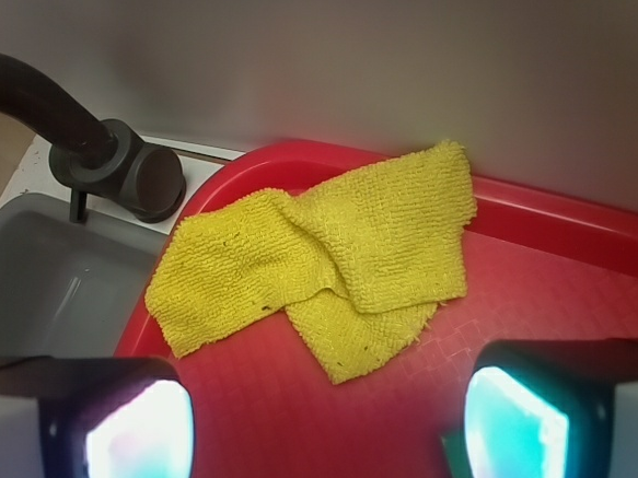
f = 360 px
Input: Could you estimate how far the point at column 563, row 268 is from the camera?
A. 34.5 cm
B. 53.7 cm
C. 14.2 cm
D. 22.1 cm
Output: C.
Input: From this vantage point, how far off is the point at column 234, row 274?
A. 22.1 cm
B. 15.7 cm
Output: B.
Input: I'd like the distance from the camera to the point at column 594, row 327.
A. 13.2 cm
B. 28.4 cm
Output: A.
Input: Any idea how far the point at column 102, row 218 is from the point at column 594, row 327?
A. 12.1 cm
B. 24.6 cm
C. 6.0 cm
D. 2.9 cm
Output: B.
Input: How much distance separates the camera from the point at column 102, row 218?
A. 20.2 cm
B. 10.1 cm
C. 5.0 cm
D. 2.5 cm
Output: A.
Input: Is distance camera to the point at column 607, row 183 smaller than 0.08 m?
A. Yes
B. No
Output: B.
